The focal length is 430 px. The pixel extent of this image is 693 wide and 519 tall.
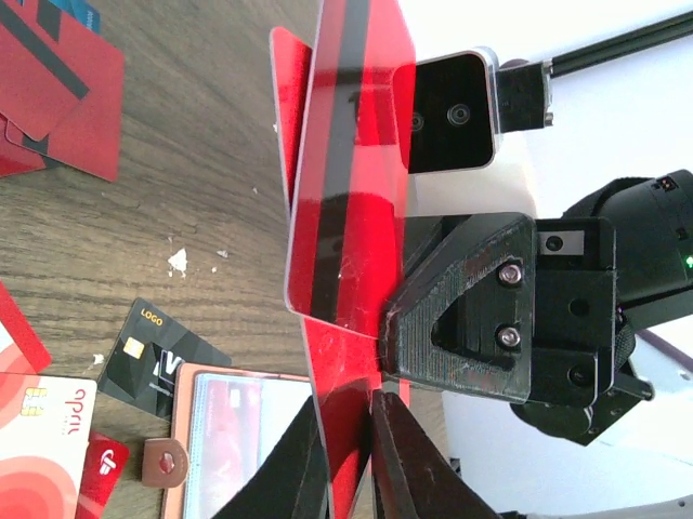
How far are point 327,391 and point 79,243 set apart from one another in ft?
0.63

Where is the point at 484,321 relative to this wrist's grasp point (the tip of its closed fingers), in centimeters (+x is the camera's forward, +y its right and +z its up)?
(4.8, 4.4, 1.5)

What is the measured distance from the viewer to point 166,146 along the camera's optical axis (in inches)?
10.83

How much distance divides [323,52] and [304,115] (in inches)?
0.54

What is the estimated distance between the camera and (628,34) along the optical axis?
2.542 ft

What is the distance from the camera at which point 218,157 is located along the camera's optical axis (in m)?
0.32

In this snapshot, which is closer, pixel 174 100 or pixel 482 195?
pixel 482 195

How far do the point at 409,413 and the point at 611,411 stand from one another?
232mm

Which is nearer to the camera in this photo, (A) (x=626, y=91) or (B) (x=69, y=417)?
(B) (x=69, y=417)

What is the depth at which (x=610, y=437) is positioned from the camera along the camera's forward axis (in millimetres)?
264

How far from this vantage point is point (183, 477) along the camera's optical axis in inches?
7.60

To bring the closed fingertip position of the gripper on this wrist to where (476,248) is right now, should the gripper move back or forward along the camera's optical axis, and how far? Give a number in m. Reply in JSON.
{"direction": "forward", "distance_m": 0.029}

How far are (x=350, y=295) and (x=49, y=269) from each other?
179 mm

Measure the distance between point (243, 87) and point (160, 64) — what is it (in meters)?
0.09

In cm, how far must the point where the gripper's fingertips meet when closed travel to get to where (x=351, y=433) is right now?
1.1

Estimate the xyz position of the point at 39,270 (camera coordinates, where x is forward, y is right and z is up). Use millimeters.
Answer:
(191, -142, -3)

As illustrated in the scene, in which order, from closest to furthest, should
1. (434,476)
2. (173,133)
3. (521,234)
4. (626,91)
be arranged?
(434,476), (521,234), (173,133), (626,91)

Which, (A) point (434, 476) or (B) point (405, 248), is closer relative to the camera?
(A) point (434, 476)

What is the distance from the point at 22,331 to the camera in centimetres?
18.0

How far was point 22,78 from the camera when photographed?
19.7 cm

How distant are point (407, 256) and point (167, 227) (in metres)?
0.19

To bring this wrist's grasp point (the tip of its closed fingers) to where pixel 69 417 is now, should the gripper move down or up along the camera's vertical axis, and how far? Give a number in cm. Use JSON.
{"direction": "down", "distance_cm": 3.5}

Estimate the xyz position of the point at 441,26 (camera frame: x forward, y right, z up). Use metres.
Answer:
(0.720, 0.154, 0.406)

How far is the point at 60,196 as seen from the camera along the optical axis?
8.11 inches

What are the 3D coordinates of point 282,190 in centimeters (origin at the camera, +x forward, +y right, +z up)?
(39.5, -6.4, 6.7)

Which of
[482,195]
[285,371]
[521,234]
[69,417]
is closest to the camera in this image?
[521,234]

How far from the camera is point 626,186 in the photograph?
9.11 inches
